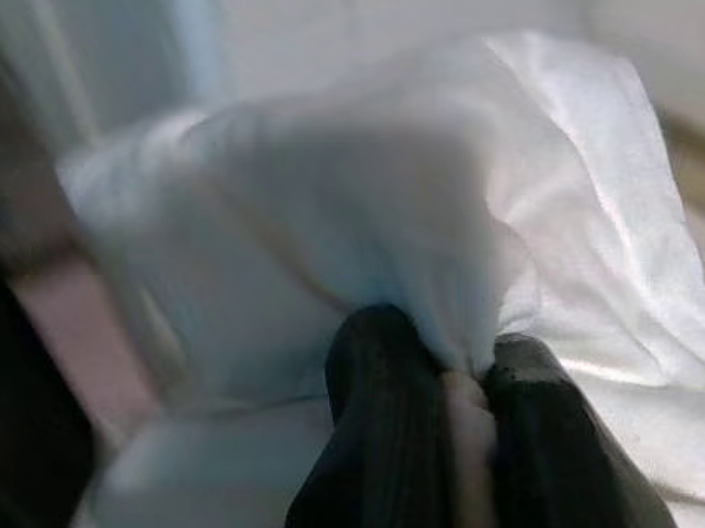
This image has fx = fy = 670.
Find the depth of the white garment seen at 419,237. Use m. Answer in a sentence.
The z-distance from the camera to the white garment seen at 419,237 is 0.088 metres.
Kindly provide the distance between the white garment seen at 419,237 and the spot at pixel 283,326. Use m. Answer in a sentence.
Measured in 3D, the distance from the white garment seen at 419,237 to the spot at pixel 283,326 is 0.029 metres.
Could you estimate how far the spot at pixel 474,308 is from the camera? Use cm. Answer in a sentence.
In camera coordinates, the spot at pixel 474,308 has a depth of 8.3 centimetres.
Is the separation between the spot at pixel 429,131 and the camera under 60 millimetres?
No
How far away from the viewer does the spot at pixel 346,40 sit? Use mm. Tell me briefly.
The spot at pixel 346,40 sits 279 millimetres from the camera.
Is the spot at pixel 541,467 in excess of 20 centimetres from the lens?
No
